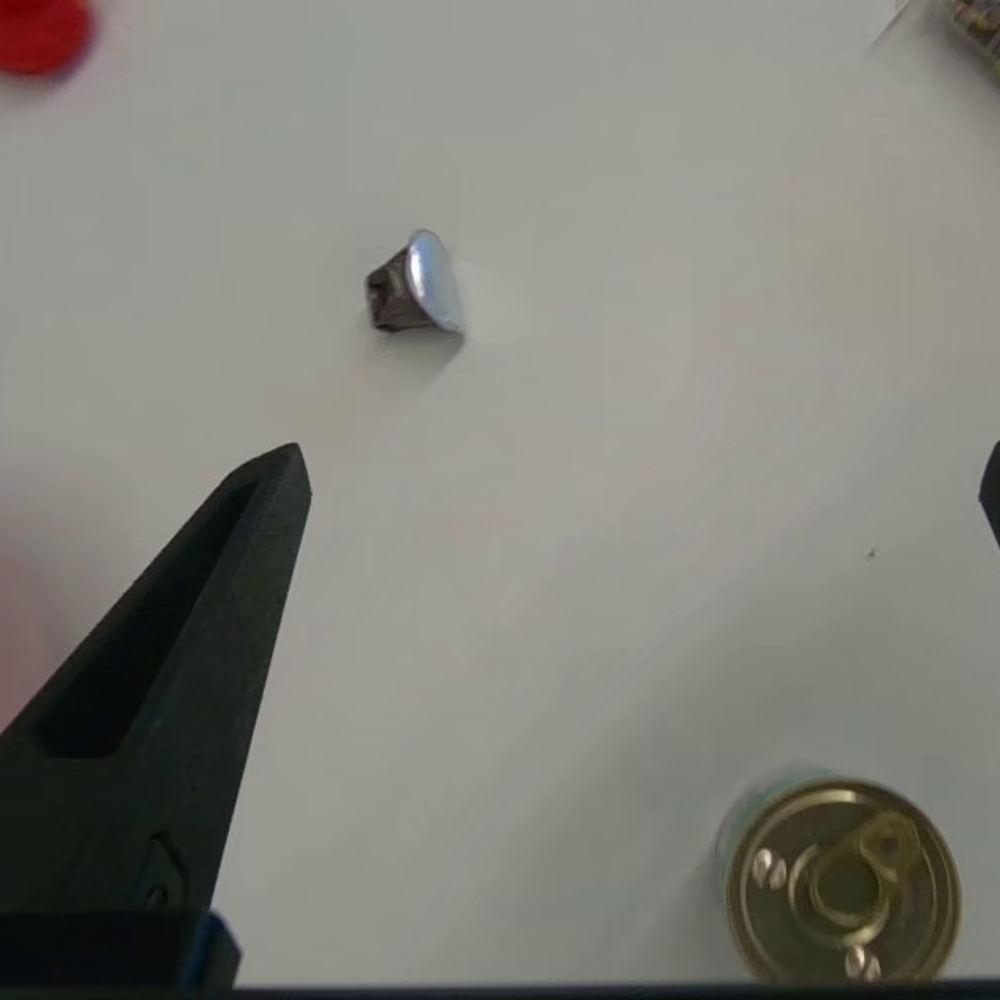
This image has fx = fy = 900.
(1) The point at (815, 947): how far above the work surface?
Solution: 1.3 inches
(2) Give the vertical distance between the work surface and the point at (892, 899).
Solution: 1.3 inches
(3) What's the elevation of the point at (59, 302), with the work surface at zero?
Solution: 0.0 inches
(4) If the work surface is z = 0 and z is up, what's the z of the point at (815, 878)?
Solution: 1.3 inches
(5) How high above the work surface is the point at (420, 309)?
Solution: 0.9 inches
